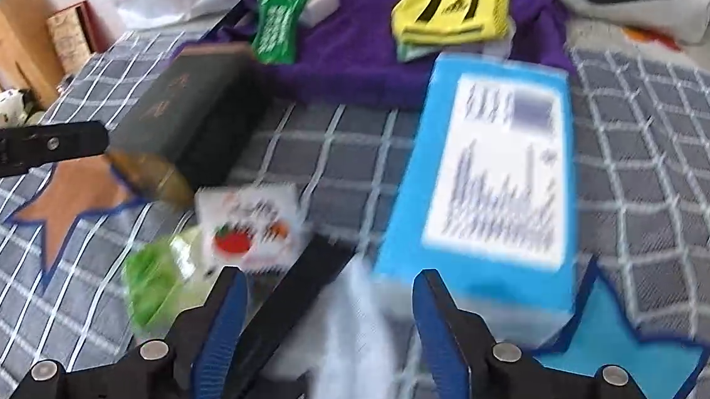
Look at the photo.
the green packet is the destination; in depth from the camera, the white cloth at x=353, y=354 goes farther
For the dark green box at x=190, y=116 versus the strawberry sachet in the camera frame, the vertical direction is up.
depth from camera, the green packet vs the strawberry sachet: farther
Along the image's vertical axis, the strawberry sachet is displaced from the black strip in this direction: up.
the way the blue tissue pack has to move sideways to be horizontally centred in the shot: left.
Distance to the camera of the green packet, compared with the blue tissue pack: farther.
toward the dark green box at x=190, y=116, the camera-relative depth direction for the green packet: closer
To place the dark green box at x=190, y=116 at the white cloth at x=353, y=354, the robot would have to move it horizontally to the right in the image.
